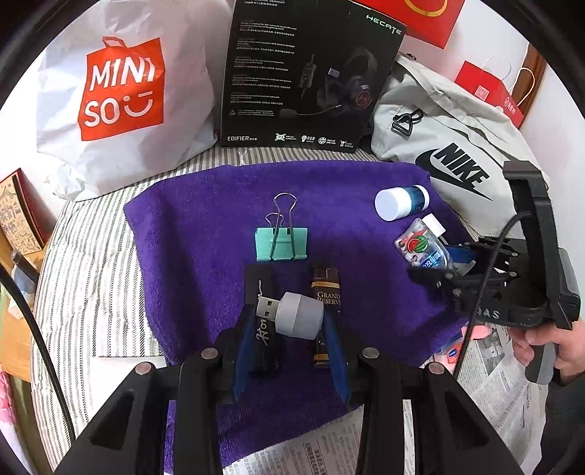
- Depth-wise, how much farther is the spot at pixel (314,174) than the spot at pixel (174,80)?
[A] 10cm
[B] 17cm
- A
- Depth-wise, how much farther is the spot at pixel (384,238) than the spot at pixel (274,255)?
[A] 9cm
[B] 4cm
[C] 20cm
- B
- Pick the nearer of the spot at pixel (231,289) and the spot at pixel (317,97).
[A] the spot at pixel (231,289)
[B] the spot at pixel (317,97)
- A
- Let me check the distance from the spot at pixel (384,238) to the spot at pixel (231,289).
[A] 28cm
[B] 16cm
- B
- Length of the straight line joining the spot at pixel (317,97) and the spot at pixel (174,80)?
[A] 18cm
[B] 32cm
- A
- What's the camera's distance to the spot at pixel (400,335)?
[A] 17cm
[B] 9cm
- A
